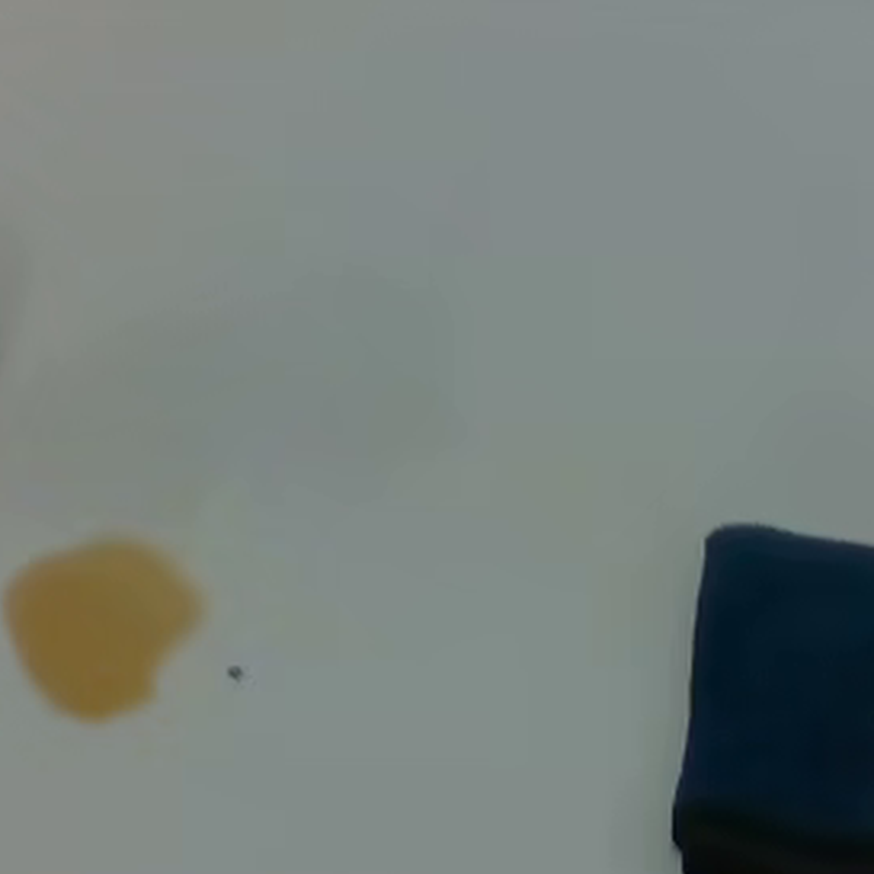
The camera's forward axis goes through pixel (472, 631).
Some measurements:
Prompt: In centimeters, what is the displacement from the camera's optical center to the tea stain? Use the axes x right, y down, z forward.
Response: (-11.6, -0.6, 59.8)

